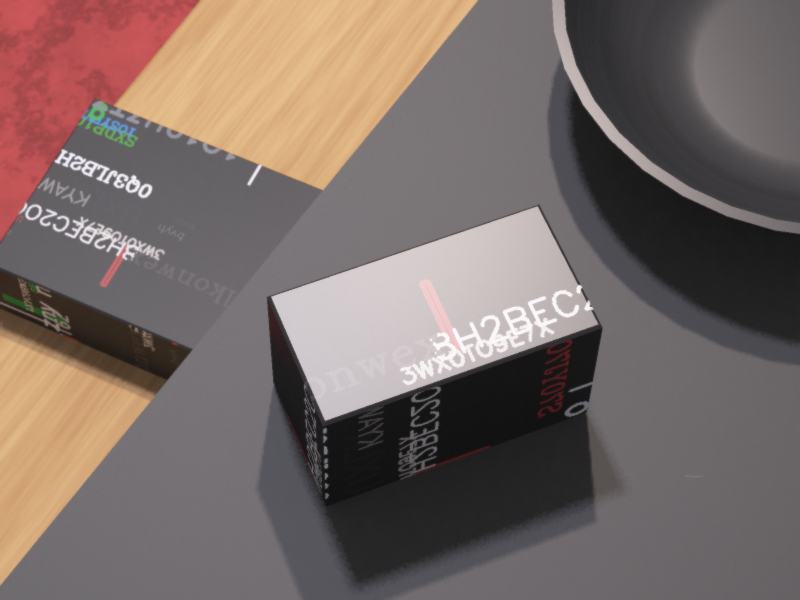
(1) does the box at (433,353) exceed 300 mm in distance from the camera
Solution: Yes
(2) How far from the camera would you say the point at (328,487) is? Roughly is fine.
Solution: Measured from the camera, the point at (328,487) is 511 mm away.
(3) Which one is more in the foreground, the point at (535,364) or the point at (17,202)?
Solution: Of the point at (535,364) and the point at (17,202), the lower depth value goes to the point at (535,364).
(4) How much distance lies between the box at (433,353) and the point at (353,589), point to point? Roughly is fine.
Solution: As the crow flies, the box at (433,353) to the point at (353,589) is 59 mm.
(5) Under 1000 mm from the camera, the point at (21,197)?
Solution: No
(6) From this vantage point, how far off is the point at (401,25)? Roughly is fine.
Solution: From the viewpoint of this photo, the point at (401,25) is 1019 mm away.
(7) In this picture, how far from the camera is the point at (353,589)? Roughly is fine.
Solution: The z-distance from the camera to the point at (353,589) is 510 mm.
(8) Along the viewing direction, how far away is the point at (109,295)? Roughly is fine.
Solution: The picture puts the point at (109,295) at a depth of 903 mm.
